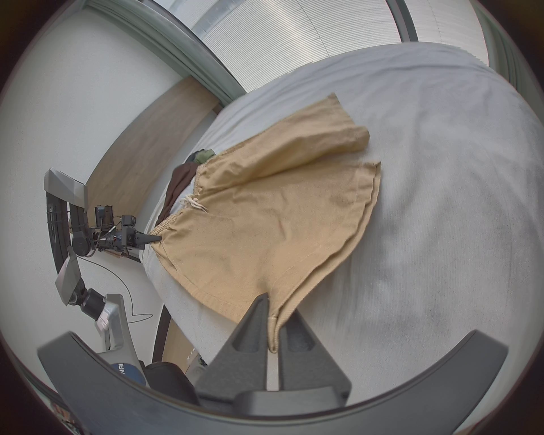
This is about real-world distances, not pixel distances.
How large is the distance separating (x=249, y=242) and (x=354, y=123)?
282mm

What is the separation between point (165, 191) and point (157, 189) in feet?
0.430

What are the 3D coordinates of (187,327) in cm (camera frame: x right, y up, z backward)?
(-17.3, -22.5, -23.4)

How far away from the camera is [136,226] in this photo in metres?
0.722

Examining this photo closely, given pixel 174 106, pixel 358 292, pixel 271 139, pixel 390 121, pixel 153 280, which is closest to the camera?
pixel 358 292

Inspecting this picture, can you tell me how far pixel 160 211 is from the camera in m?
0.655

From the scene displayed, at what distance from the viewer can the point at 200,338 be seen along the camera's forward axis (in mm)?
205

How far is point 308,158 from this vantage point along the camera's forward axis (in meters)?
0.226

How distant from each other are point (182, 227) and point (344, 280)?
351 mm

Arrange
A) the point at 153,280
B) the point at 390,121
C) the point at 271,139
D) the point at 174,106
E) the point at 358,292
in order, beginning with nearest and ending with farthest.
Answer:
the point at 358,292, the point at 390,121, the point at 271,139, the point at 153,280, the point at 174,106

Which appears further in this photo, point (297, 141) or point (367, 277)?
point (297, 141)

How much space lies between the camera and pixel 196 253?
26.0 cm

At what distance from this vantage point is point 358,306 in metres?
0.121

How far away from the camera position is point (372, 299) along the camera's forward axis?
0.381 feet

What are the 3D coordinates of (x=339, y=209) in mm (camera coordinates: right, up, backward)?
(80, 9, -162)

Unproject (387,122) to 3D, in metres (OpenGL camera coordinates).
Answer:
(0.200, 0.165, -0.184)

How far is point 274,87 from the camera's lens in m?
0.650

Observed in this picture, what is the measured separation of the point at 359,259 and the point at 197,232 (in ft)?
0.979

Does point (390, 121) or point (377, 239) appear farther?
point (390, 121)

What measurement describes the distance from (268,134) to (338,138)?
16.0cm

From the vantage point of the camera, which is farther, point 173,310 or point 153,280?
point 153,280

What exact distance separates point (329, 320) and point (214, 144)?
30.98 inches

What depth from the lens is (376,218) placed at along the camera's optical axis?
0.147 m
